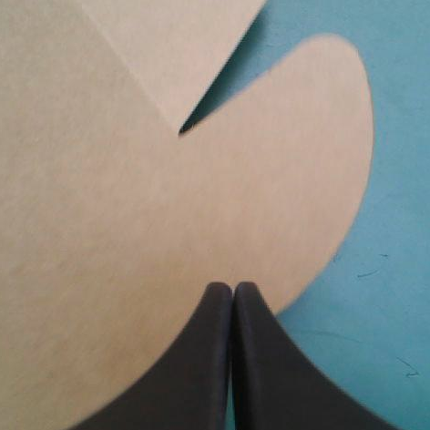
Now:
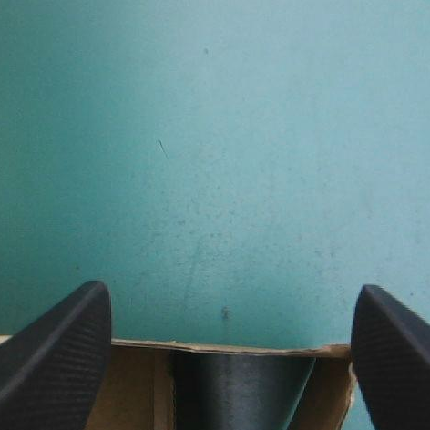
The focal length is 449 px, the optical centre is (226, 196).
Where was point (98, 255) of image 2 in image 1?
out of view
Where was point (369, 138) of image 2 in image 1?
out of view
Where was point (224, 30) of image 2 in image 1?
out of view
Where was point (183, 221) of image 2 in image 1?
out of view
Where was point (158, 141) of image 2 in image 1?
out of view
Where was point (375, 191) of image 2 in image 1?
out of view
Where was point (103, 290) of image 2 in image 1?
on the gripper
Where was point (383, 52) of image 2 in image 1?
out of view
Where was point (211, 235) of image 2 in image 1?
out of view
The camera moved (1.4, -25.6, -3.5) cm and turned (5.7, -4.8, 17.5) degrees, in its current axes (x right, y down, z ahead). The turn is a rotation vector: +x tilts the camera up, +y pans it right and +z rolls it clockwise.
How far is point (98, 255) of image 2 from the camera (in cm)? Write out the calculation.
Match in image 1: out of view, so can't triangulate
Depth by eye ~ 35.1 cm
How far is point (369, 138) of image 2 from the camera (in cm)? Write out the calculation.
Match in image 1: out of view, so can't triangulate
Depth by eye ~ 34.9 cm
